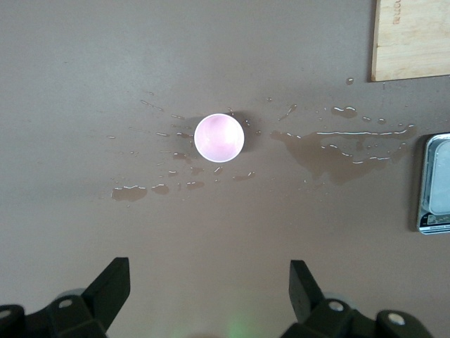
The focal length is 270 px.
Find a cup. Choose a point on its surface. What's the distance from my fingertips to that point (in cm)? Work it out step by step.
Where the fingertips would meet: pixel (210, 275), depth ≈ 16.4 cm
Cup: pixel (219, 137), depth ≈ 50.1 cm
Forward = object depth - fingertip depth = 50.1 - 16.4 = 33.7 cm
Right of the fingertips ≈ -0.3 cm
Down from the fingertips ≈ -12.5 cm
Distance = sqrt(forward^2 + right^2 + down^2) = sqrt(33.7^2 + (-0.3)^2 + (-12.5)^2) = 35.9 cm
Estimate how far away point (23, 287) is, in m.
0.622
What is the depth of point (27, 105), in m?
0.491
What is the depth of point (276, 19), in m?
0.443
